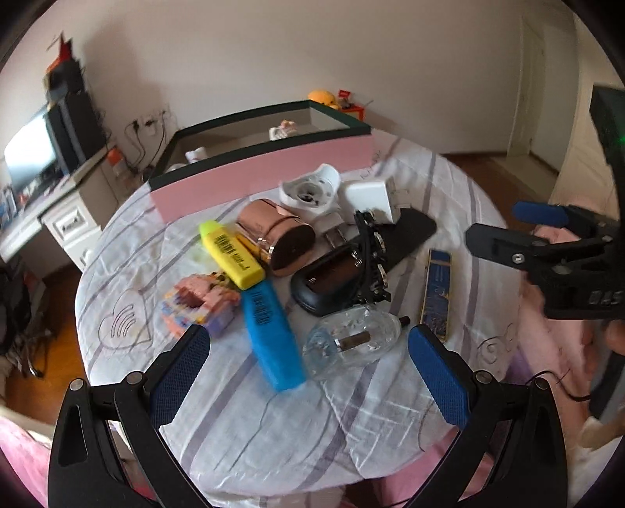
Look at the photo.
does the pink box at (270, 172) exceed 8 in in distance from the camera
Yes
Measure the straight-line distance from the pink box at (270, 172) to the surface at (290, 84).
About 123 cm
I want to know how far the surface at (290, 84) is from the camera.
About 112 cm
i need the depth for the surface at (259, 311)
About 15 cm
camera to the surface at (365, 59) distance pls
About 111 cm
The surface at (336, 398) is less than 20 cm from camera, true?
Yes
